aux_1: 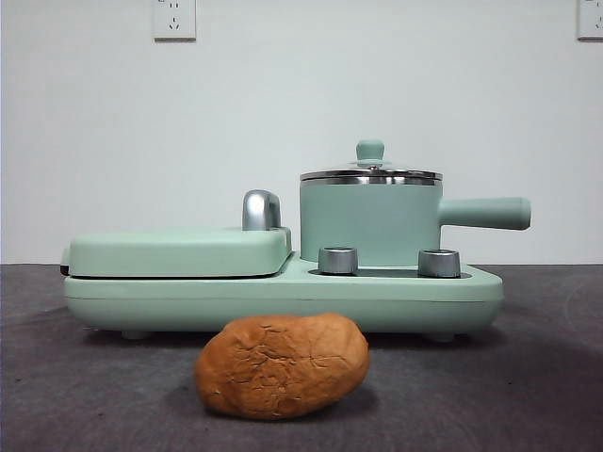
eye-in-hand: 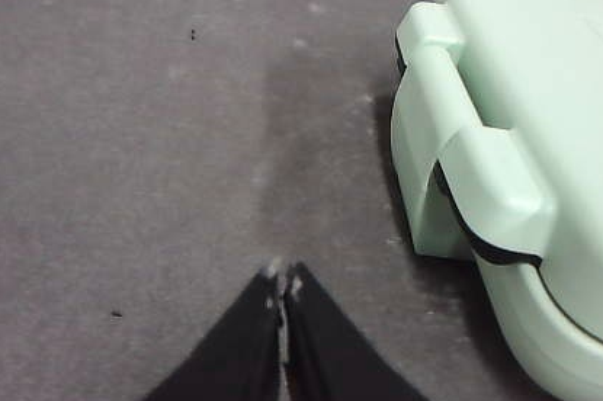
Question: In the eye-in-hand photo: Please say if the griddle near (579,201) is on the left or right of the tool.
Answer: Right

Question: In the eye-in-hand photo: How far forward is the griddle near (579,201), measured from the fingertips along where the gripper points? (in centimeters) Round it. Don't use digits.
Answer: Nine centimetres

